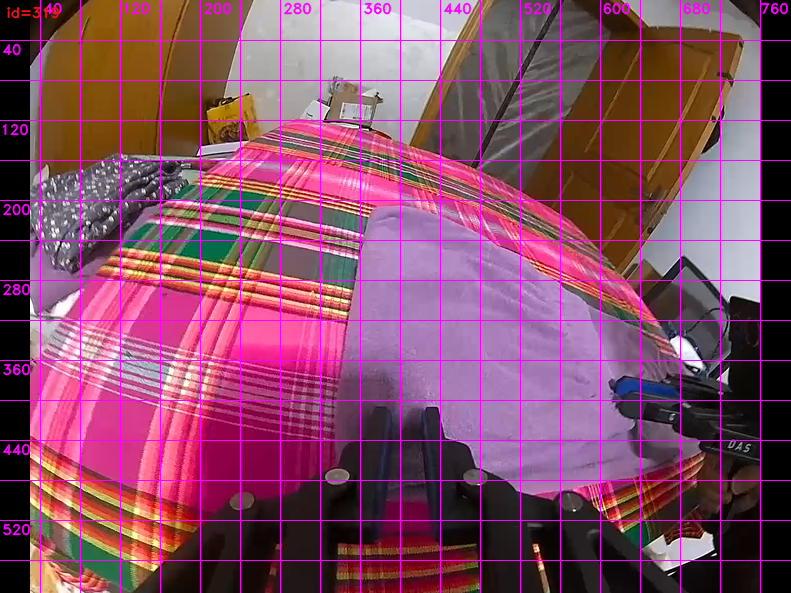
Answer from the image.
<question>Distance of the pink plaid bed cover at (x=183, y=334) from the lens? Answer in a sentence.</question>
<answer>The pink plaid bed cover at (x=183, y=334) is at a depth of 13 cm.</answer>
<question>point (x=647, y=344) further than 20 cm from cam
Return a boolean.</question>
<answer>true</answer>
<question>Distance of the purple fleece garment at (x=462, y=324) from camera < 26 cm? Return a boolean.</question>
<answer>true</answer>
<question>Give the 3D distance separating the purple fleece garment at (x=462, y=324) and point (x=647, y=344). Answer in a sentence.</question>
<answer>The distance separating the purple fleece garment at (x=462, y=324) and point (x=647, y=344) is roughly 30 cm.</answer>
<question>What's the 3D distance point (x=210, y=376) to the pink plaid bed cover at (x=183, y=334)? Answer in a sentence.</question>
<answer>Measured point to point, point (x=210, y=376) and the pink plaid bed cover at (x=183, y=334) are 3 cm apart.</answer>
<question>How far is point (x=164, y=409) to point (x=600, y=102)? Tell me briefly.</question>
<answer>Straight-line distance, point (x=164, y=409) to point (x=600, y=102): 198 cm.</answer>
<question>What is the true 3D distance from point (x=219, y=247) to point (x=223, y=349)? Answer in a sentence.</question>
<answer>The distance from point (x=219, y=247) to point (x=223, y=349) is 9 cm.</answer>
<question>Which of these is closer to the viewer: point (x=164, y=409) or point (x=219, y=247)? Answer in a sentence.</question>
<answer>Out of point (x=164, y=409) and point (x=219, y=247), closest to the camera is point (x=164, y=409).</answer>
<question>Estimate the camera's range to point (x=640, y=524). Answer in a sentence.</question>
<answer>In camera coordinates, point (x=640, y=524) has a depth of 12 cm.</answer>
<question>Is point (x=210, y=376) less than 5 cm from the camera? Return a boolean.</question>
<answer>false</answer>
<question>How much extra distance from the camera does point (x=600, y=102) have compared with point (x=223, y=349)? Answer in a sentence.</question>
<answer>In this image, point (x=600, y=102) is behind point (x=223, y=349) by roughly 104 cm.</answer>
